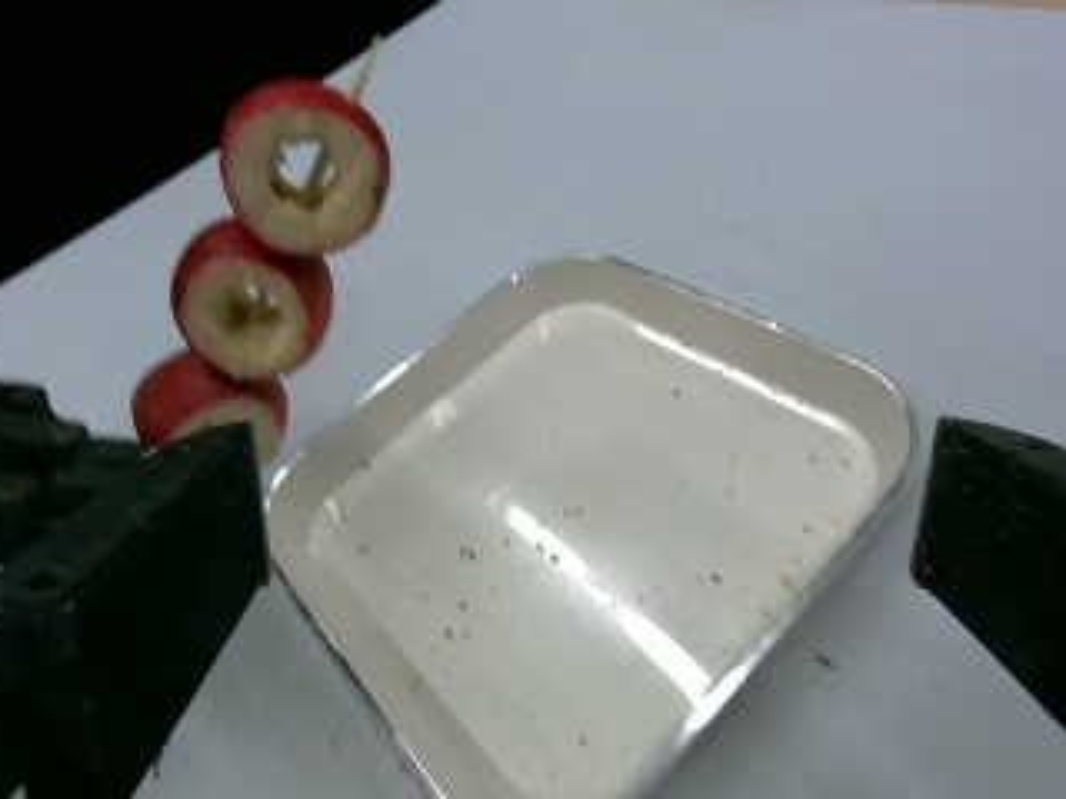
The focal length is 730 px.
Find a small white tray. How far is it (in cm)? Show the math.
Location: (567, 521)
Edges: (384, 724), (737, 312)
Span in the image = sqrt((737 - 384)**2 + (724 - 312)**2) = 543 px
Real span ~ 15.0 cm
Depth = focal length * real span / span in the image = 730 * 15.0 / 543 = 20.2 cm
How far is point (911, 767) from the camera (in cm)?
14.7
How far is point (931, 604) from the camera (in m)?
0.166
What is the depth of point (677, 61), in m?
0.375
